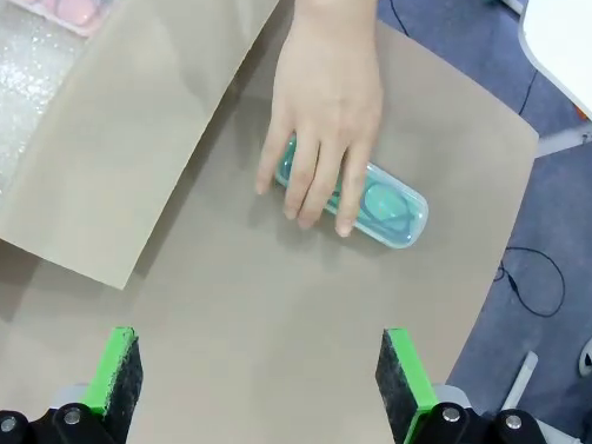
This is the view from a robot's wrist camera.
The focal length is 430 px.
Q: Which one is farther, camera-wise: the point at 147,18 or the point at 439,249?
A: point at 439,249
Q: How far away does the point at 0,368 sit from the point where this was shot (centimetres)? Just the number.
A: 35.3
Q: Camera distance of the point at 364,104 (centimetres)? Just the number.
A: 33.1
